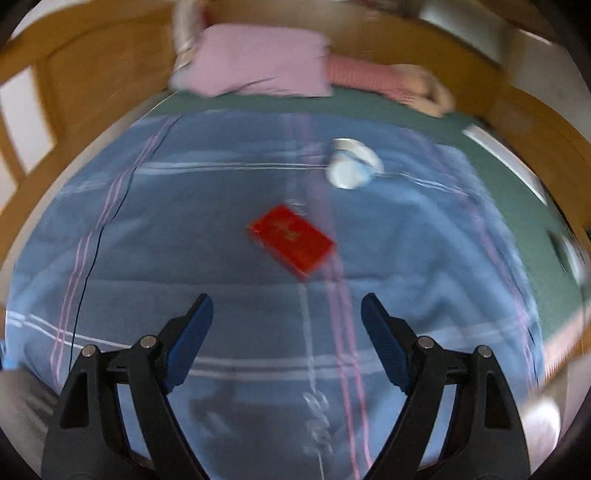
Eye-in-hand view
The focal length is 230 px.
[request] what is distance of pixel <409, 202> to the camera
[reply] 33.7 cm.
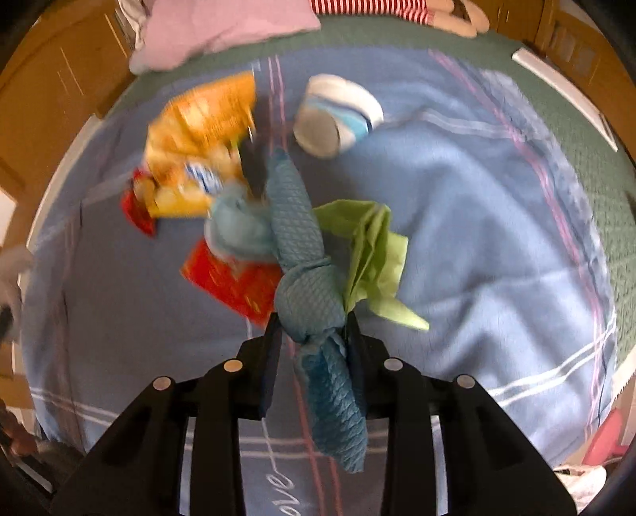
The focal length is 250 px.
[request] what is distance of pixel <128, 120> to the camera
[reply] 33.9 cm.
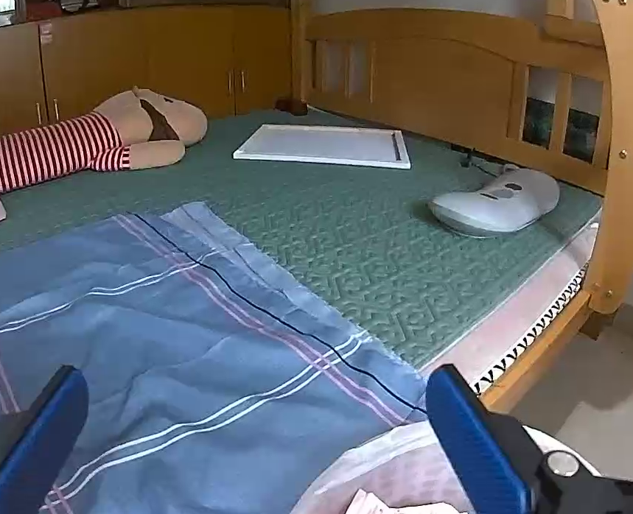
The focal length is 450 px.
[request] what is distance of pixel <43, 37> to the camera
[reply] 119.7 cm.
